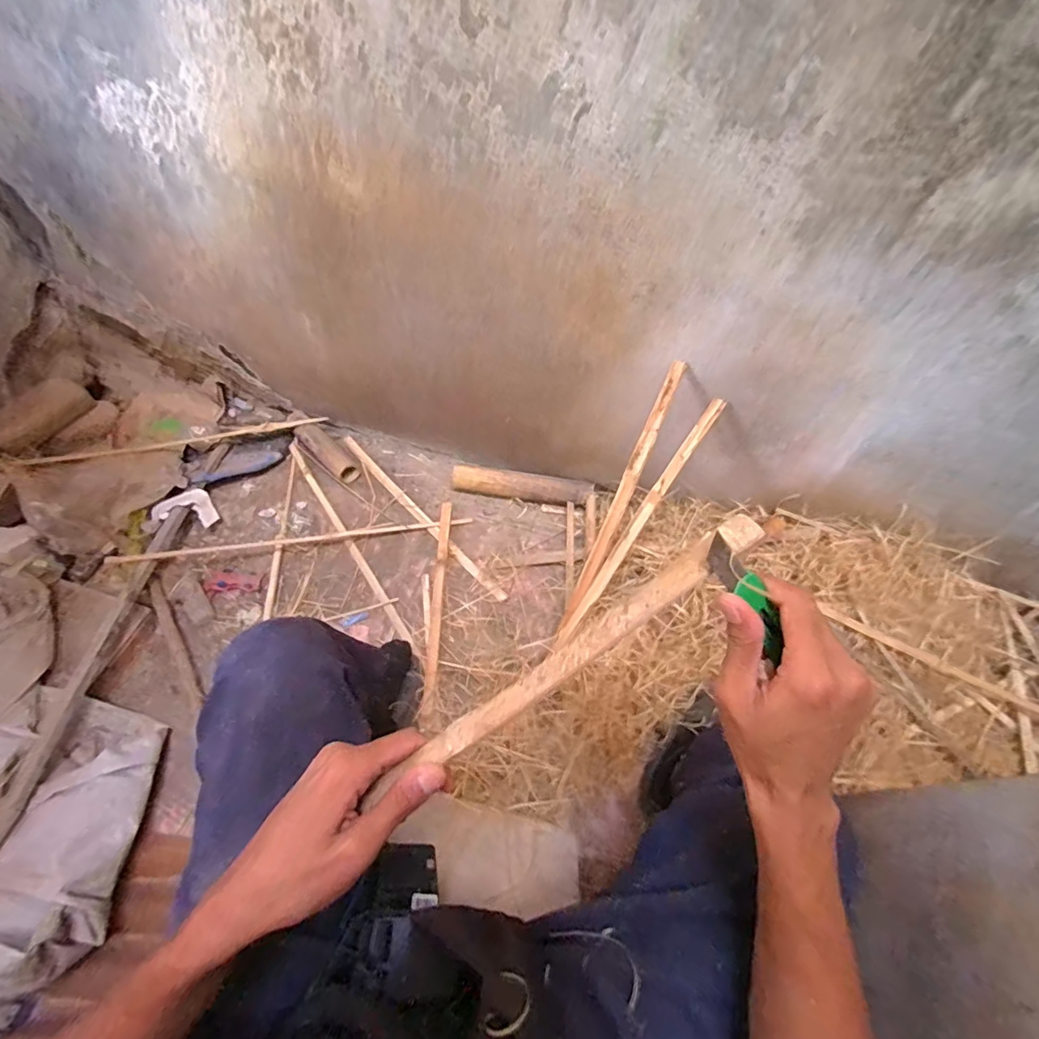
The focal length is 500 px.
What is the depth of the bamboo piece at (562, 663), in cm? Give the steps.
Edges: (363, 803), (754, 523)
Physical size ≈ 31.4 cm
Size in the image = √((754 - 363)² + (803 - 523)²) = 481 px
Depth = focal length × physical size / size in the image = 500 × 31.4 / 481 = 32.6 cm
